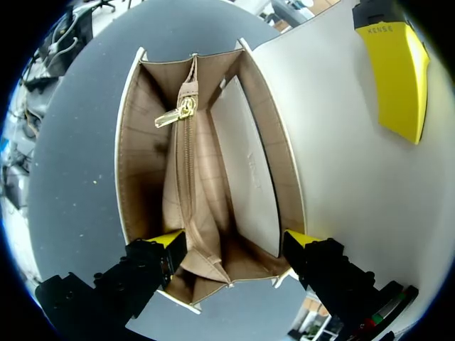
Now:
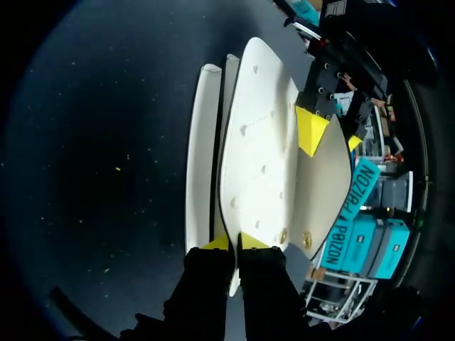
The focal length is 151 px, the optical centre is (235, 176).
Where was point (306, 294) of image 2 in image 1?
[319, 326]
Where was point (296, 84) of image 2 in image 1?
hidden
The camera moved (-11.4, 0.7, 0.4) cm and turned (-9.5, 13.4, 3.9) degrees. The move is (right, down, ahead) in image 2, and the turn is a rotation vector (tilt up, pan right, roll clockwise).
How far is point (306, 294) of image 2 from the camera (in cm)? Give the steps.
Match in image 1: (319, 326)
Lens distortion: too large to triangulate
Depth by eye ≈ 223.8 cm
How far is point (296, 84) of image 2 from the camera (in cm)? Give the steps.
Match in image 1: hidden, so can't triangulate
Depth by eye ≈ 27.5 cm
